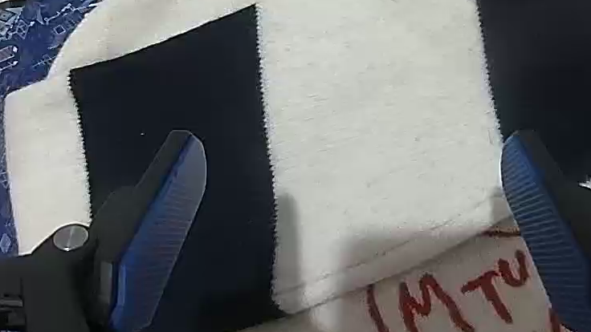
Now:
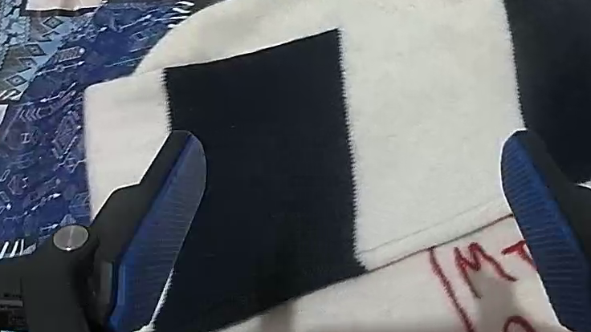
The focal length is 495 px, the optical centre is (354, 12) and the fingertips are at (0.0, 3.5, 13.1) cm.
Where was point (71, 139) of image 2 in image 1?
[3, 150]
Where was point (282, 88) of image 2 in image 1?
[192, 84]
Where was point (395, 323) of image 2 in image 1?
out of view
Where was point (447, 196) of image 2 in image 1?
[397, 214]
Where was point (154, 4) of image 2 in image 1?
out of view
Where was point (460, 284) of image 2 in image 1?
out of view
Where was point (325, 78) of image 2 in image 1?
[241, 69]
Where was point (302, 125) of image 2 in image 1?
[215, 130]
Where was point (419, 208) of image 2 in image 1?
[361, 232]
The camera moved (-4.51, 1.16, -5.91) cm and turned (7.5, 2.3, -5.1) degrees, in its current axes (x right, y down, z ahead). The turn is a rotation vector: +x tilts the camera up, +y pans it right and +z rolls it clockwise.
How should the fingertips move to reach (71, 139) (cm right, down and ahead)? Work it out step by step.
In image 1: (3, 150)
Lens distortion: too large to triangulate
Depth ≈ 27.3 cm
Right of the camera ≈ -18.2 cm
Down from the camera ≈ 8.2 cm
From the fingertips = (right, down, depth) − fingertips = (-18.2, 8.2, 27.3) − (0.0, 3.5, 13.1) = (-18.2, 4.7, 14.2) cm
Between the fingers? no
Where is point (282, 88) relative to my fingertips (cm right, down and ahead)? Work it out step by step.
In image 1: (192, 84)
Lens distortion: small
With the camera's turn undone = (192, 84) rotated by (-7.5, -2.3, 5.1) degrees = (156, 137)
Parallax in x = 156 − 282 = -126 px
Pixels from centre = 156 − 354 = -198 px
Depth = (focal length × move right − pixels from centre × move ahead) ÷ parallax = (495 × (-4.51) − (-198) × (-5.91)) ÷ (-126) = (-2232.45 − 1170.18) ÷ (-126) = -3402.63 ÷ (-126) = 27.0 cm
Right of the camera = (x − centre x) × depth ÷ focal length = (282 − 354) × 27.0 ÷ 495 = -3.9 cm
Down from the camera = (y − centre y) × depth ÷ focal length = (88 − 12) × 27.0 ÷ 495 = 4.1 cm
From the fingertips = (right, down, depth) − fingertips = (-3.9, 4.1, 27.0) − (0.0, 3.5, 13.1) = (-3.9, 0.6, 13.9) cm
Between the fingers? no
